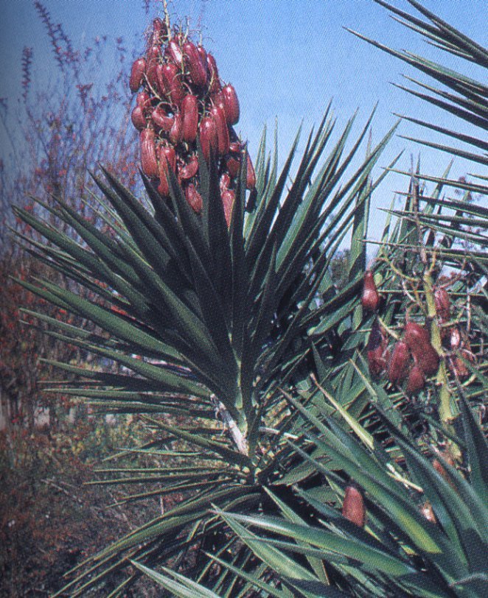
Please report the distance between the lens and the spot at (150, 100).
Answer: 212.5 cm
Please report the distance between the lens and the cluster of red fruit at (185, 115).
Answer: 200.4 cm
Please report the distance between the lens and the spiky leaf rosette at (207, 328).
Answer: 192.3 cm
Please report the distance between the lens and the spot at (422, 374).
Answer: 130.9 cm
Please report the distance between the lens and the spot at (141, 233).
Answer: 189.3 cm
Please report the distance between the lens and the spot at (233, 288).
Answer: 196.9 cm
